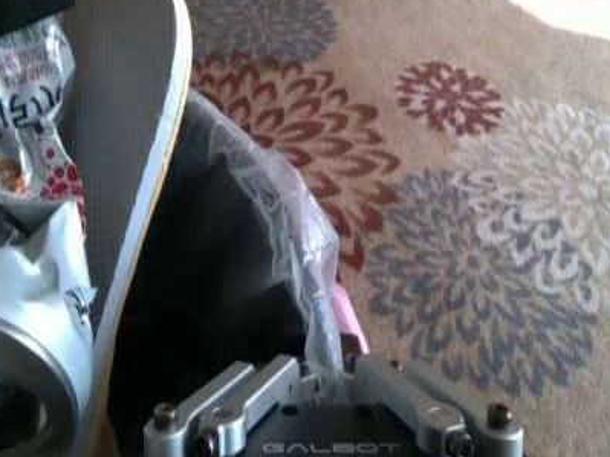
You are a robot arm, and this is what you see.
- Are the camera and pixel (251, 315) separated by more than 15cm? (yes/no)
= yes
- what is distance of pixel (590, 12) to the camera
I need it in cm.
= 127.0
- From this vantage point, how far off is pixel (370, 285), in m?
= 0.691
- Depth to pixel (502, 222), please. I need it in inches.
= 30.8
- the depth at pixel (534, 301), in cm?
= 68.8
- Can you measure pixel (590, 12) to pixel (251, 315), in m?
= 1.390
